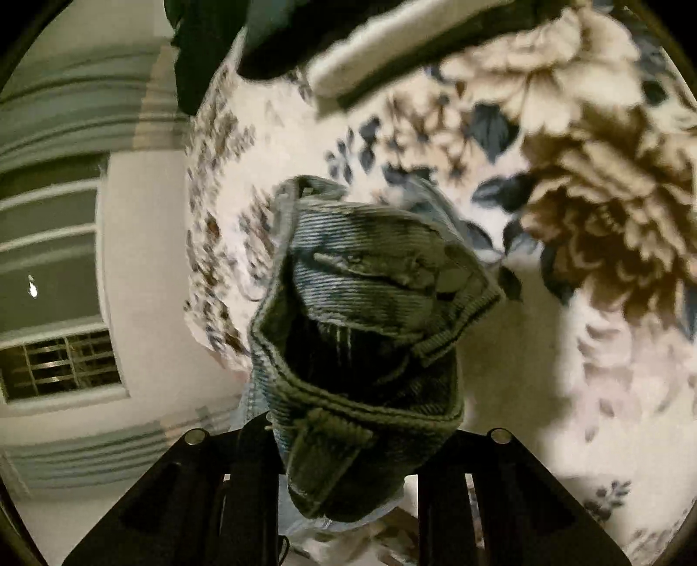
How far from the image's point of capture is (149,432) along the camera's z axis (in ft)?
4.90

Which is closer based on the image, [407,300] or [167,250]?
[407,300]

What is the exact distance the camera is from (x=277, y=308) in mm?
61

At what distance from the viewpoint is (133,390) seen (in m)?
1.38

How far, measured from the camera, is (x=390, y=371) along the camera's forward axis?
0.202 ft

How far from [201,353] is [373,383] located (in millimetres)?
1937

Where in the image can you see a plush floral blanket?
(588,218)

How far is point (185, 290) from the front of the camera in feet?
4.75

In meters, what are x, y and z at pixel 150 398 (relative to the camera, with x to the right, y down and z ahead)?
(-1.445, 0.757, 1.469)

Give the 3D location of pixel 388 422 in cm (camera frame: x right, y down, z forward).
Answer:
(0.9, 2.7, 5.2)

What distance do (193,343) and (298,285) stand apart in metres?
1.89

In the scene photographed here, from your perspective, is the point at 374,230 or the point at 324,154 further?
the point at 324,154

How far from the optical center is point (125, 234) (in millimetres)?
1127

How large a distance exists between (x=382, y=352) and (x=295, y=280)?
0.03 meters

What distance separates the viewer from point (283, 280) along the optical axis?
6.2 cm

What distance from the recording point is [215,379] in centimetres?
170.0

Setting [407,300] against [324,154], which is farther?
[324,154]

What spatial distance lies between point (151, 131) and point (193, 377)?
1653 mm
